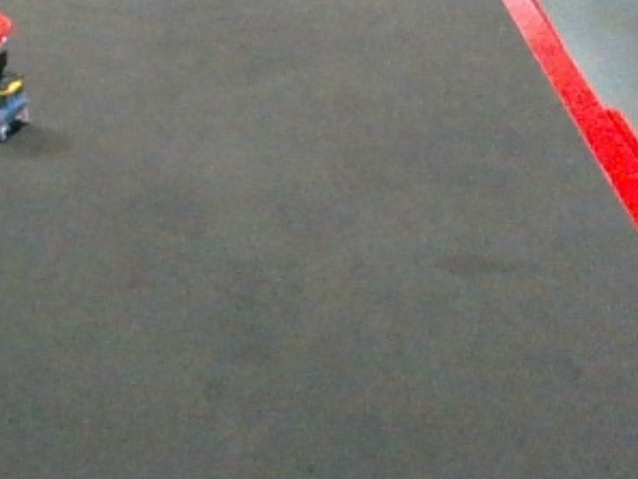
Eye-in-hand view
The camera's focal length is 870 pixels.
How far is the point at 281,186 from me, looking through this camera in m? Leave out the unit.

0.543

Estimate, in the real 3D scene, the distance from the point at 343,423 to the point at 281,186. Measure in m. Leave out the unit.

0.193

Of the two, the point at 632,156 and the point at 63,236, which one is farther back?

point at 632,156

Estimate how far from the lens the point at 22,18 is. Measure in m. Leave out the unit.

0.747

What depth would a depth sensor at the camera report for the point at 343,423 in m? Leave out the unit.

0.390

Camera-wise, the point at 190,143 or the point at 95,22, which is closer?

point at 190,143

